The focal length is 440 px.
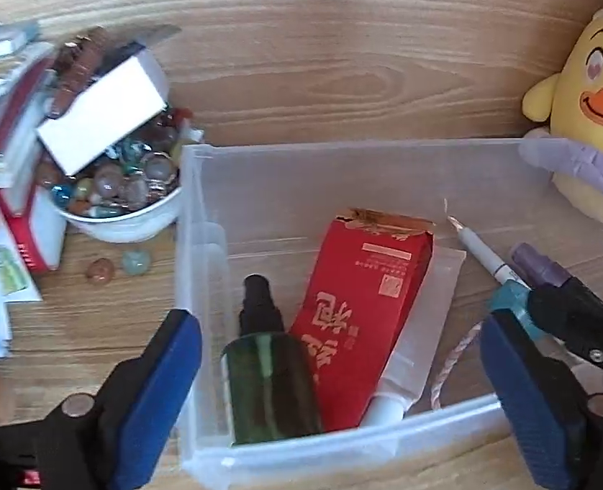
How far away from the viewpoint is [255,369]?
0.196m

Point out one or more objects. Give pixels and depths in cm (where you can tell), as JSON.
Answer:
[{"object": "clear plastic bin", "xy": [342, 445]}, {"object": "white tube", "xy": [418, 347], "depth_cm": 23.1}, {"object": "dark green pump bottle", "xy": [267, 373], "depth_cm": 19.6}, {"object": "red packet", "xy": [360, 304], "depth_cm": 22.4}]

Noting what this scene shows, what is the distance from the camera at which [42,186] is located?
0.232 meters

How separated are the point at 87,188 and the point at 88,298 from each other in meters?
0.070

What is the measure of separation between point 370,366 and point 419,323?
4.7cm

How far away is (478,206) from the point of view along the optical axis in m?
0.299

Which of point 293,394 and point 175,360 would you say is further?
point 293,394

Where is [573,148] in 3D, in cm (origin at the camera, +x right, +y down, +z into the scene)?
(19.1, -6.5, 26.3)

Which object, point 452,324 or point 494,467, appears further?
point 452,324

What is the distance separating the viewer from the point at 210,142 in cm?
32.8

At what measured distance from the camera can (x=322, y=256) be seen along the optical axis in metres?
0.243

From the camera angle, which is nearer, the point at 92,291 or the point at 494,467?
the point at 494,467

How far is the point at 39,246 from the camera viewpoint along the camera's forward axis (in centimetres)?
23.3

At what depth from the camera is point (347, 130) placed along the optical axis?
350mm

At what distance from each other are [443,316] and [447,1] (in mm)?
227

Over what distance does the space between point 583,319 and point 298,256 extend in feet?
0.610

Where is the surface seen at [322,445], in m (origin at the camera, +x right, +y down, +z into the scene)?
(0.006, 0.067, 0.137)

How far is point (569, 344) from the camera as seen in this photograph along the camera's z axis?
129 mm
